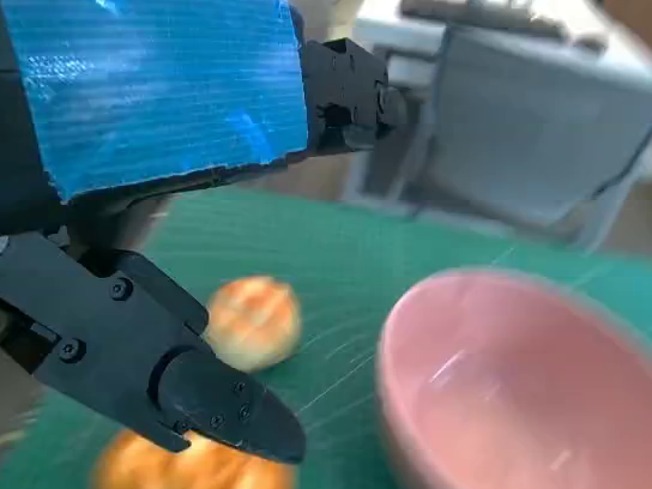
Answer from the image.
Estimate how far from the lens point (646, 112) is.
892 mm
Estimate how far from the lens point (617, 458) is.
317 mm
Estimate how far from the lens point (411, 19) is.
1154 mm
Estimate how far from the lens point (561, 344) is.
360 mm
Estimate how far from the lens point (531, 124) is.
1009 mm
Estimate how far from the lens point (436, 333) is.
370 mm
